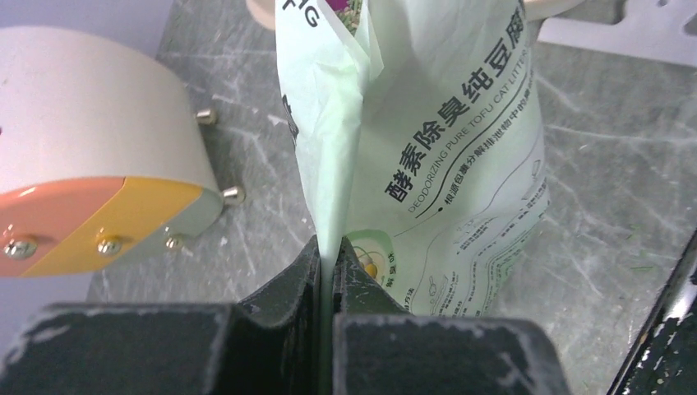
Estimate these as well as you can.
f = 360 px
The depth of the spot at pixel <90, 100> minus the depth of the spot at pixel <693, 138> comes out to 5.3 cm.
Of the spot at pixel <55, 233> and the spot at pixel <257, 283>, the camera is farther from the spot at pixel <257, 283>.
The z-distance from the camera to the spot at pixel <329, 285> is 9.6 cm.
The real-world distance between the spot at pixel <257, 283> and the spot at pixel <55, 233> is approximately 21.5 cm.
The vector from the spot at pixel <390, 28> to the spot at pixel <90, 100> has a length of 30.9 cm.
Taking depth into account, the spot at pixel <297, 87> and the spot at pixel <329, 285> are 8.4 cm apart.
